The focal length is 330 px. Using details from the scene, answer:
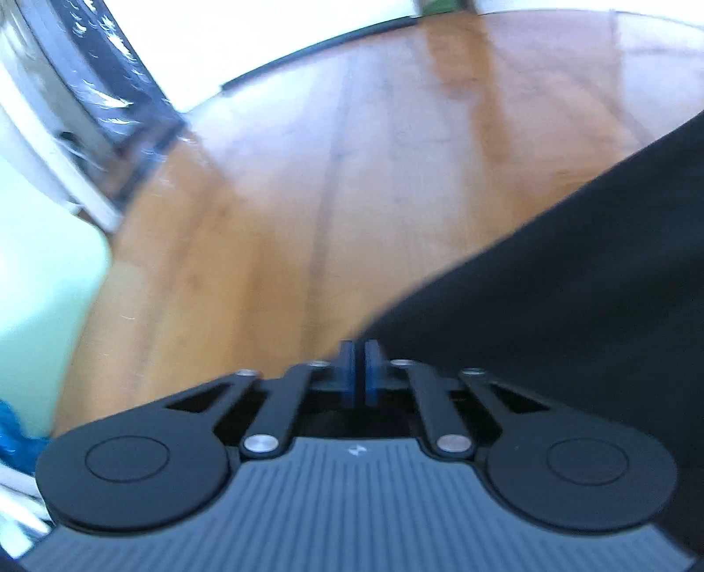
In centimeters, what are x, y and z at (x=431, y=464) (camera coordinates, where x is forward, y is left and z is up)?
(5.8, -1.5, -3.4)

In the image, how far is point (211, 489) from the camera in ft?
0.157

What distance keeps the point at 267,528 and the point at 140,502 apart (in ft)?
0.081

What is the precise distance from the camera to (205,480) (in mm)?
49

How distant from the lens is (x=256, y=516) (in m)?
0.045

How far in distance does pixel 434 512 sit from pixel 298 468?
27 millimetres

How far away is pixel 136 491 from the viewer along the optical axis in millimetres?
42

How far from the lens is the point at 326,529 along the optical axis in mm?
43

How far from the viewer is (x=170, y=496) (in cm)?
4.4

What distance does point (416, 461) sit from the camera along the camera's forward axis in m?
0.059

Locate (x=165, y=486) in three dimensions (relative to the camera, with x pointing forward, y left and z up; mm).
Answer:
(46, 36, -36)

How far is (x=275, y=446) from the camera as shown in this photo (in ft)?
0.201

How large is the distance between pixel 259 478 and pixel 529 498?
5.1 centimetres

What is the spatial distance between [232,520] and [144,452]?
0.085ft
